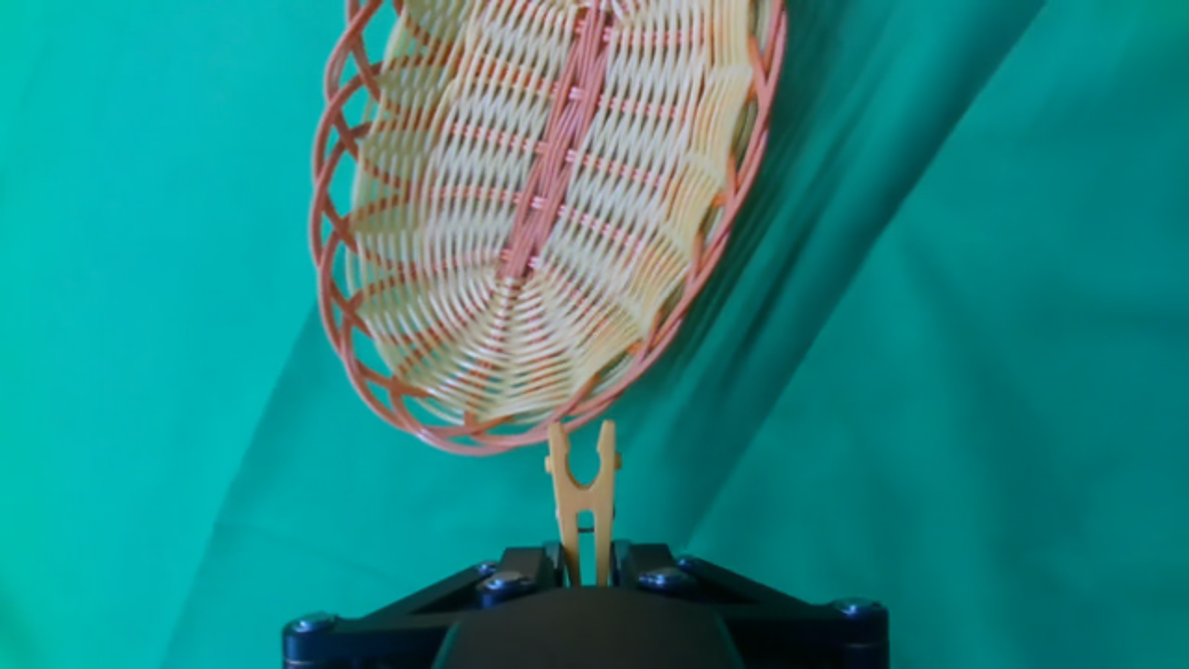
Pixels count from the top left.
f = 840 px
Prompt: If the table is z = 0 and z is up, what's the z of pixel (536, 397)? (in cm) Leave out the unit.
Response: 2.6

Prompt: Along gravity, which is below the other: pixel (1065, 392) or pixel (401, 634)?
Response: pixel (1065, 392)

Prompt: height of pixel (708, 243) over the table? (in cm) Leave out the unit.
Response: 2.7

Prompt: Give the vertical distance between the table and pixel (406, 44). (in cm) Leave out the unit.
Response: 2.3

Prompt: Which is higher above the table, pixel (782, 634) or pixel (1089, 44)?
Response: pixel (782, 634)

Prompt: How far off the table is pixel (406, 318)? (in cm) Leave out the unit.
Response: 1.9

